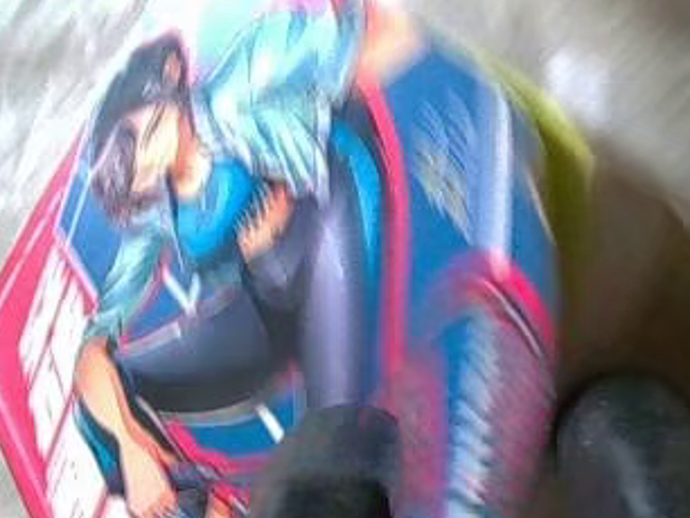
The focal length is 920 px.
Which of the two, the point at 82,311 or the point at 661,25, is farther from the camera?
the point at 82,311

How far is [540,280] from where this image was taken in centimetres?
10.6

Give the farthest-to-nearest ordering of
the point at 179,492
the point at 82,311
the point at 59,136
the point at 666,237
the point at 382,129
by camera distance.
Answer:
1. the point at 59,136
2. the point at 82,311
3. the point at 179,492
4. the point at 382,129
5. the point at 666,237

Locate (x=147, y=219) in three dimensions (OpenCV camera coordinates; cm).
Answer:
(-4.3, -0.8, 21.0)

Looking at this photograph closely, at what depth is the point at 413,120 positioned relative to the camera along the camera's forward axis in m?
0.134

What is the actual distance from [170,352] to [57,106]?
0.124m

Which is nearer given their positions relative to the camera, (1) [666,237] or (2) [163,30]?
(1) [666,237]

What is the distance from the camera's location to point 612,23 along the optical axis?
133 millimetres

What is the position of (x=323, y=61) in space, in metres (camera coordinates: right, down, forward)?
(-0.003, -0.033, 0.159)

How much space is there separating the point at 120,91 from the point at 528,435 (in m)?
0.181

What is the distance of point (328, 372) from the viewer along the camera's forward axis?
5.39 inches

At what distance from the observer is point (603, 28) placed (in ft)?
0.442

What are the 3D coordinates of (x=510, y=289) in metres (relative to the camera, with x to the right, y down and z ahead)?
(0.020, 0.004, 0.107)

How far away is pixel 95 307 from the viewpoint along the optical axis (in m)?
0.216

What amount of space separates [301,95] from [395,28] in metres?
0.023

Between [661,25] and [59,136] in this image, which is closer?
[661,25]

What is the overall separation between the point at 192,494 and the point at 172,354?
30 millimetres

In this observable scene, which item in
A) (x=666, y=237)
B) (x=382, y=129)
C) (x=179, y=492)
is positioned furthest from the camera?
(x=179, y=492)

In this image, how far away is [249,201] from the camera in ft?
0.564

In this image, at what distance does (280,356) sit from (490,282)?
55 mm

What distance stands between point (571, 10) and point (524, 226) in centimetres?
4.7

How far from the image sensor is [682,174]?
115 millimetres

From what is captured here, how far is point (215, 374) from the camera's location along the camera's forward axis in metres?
0.175
